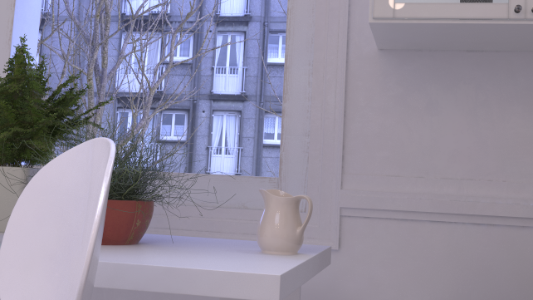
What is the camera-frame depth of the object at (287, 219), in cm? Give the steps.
Edge pixels: (279, 189), (279, 255)
Physical span parallel to the image plane ≈ 15.8 cm
Span in the image = 255 − 189 = 66 px
Focal length ≈ 740 px
Depth = focal length × physical span / span in the image = 740 × 15.8 / 66 = 177.2 cm
